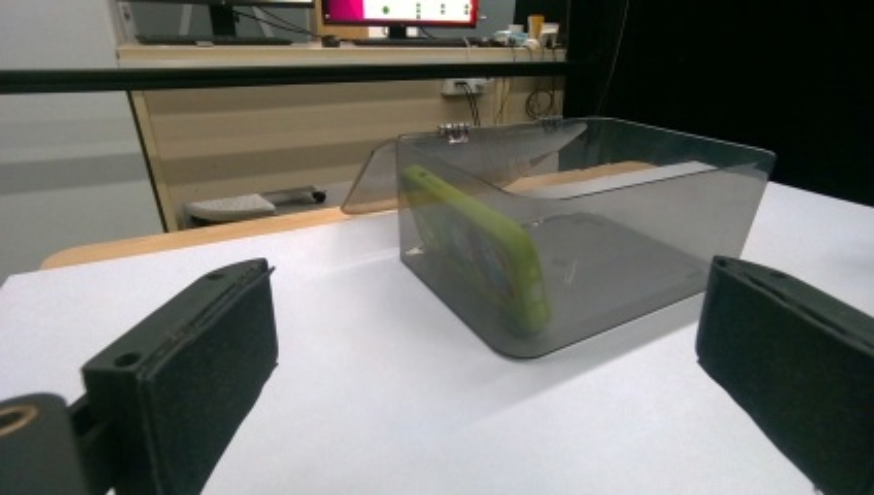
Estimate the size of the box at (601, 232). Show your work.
Real span ≈ 25.5 cm
Edges: (400, 249), (751, 221)
Span in pixels = √((751 - 400)² + (249 - 221)²) = 352 px
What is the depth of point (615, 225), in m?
0.240
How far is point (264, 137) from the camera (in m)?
1.339
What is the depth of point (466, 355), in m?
0.261
